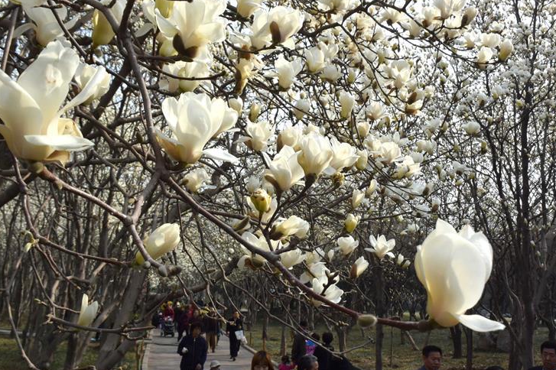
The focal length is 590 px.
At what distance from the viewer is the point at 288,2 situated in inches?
160

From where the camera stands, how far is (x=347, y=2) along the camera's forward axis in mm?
2606

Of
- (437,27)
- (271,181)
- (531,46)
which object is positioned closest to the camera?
(271,181)

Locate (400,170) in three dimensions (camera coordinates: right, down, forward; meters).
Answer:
(0.56, -0.06, 2.69)

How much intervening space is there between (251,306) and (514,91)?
15.8m

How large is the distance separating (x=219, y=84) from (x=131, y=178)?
7.12 meters

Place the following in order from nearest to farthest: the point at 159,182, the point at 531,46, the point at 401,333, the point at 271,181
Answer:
the point at 159,182
the point at 271,181
the point at 531,46
the point at 401,333

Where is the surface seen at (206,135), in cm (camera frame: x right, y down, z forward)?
(-14, -10, 115)

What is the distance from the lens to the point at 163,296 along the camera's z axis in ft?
12.3

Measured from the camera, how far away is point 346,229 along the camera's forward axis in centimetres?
228

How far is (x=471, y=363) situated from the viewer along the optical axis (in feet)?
42.1

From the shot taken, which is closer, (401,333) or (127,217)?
(127,217)

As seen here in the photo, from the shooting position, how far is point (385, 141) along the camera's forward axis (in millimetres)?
2982

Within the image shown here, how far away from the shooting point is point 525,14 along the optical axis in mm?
7883

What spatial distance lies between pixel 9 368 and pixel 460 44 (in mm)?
7851

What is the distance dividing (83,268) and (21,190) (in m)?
5.82

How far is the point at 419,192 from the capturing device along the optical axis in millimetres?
2727

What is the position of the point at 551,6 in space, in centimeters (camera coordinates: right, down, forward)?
(352, -229, 763)

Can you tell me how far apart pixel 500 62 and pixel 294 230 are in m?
1.75

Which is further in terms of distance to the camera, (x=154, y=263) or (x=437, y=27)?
(x=437, y=27)

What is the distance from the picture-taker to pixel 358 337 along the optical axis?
22.1m

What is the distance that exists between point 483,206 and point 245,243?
9.40 meters

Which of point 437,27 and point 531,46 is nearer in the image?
point 437,27
